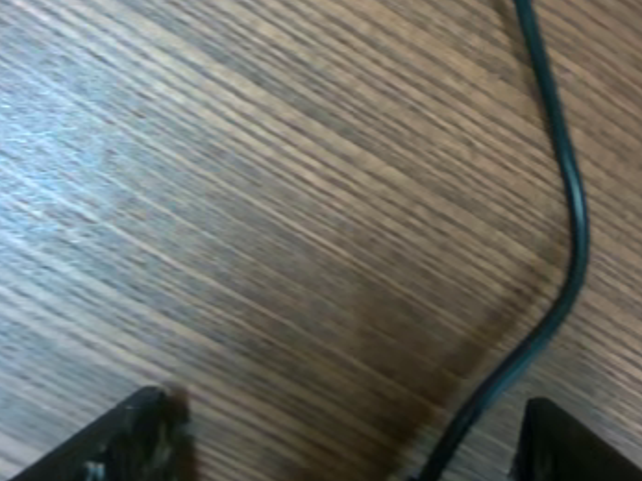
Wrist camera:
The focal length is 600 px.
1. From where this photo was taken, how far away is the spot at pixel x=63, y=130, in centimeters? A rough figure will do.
about 11 cm
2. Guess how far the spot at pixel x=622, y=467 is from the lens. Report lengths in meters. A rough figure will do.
about 0.07 m
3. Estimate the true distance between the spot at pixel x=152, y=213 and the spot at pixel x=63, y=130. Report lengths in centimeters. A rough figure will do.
about 2 cm
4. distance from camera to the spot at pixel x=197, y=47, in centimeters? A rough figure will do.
about 11 cm
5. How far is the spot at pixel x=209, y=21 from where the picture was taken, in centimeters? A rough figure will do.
about 11 cm
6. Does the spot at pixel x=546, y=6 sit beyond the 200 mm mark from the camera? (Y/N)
N
